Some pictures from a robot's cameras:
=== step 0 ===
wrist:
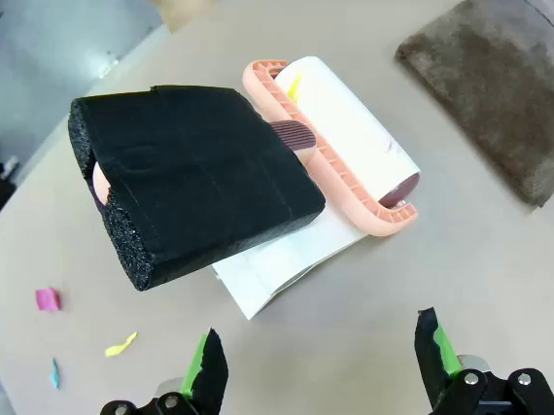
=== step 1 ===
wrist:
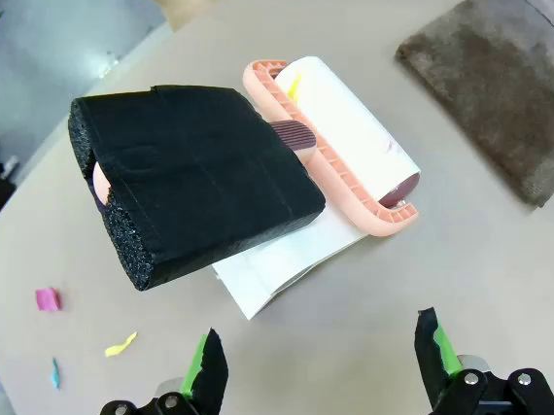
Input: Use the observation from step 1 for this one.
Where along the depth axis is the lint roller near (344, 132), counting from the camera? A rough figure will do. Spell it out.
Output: Nineteen centimetres.
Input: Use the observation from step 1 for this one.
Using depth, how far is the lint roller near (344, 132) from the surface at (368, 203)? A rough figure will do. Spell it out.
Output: Four centimetres.
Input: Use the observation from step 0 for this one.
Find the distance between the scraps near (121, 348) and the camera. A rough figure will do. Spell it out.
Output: Twenty-six centimetres.
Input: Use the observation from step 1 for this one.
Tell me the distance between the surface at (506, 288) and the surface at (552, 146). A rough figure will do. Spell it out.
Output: Eleven centimetres.
